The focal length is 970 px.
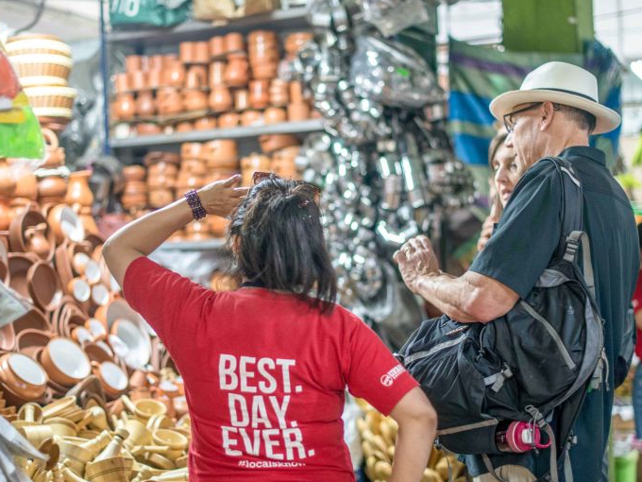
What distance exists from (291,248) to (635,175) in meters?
15.2

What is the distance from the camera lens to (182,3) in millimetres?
6907

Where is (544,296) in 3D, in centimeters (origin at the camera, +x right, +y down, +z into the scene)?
(55, 14, 241)

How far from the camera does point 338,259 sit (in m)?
5.37

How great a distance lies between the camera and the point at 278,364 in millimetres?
1962

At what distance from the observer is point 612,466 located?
16.4ft

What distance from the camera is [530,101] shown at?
9.10ft

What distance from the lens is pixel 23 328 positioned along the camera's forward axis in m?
4.25

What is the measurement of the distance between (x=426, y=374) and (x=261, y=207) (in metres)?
0.74

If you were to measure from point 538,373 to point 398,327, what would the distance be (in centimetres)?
305

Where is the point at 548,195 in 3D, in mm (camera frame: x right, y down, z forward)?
(561, -113, 2407)

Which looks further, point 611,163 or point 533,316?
point 611,163

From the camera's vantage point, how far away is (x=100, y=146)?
278 inches

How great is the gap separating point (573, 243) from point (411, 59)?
285 centimetres

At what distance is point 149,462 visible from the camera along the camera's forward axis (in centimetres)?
360

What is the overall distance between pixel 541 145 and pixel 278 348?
3.73ft

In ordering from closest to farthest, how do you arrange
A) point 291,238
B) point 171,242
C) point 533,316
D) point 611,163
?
point 291,238 < point 533,316 < point 611,163 < point 171,242

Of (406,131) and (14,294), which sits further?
(406,131)

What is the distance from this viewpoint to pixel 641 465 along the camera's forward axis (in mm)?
6228

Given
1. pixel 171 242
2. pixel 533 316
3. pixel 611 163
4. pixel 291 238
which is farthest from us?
pixel 171 242

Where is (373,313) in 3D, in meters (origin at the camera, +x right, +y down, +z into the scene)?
(0.29, 0.40, 5.39)

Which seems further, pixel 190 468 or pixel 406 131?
pixel 406 131

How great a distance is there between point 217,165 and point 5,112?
4696mm
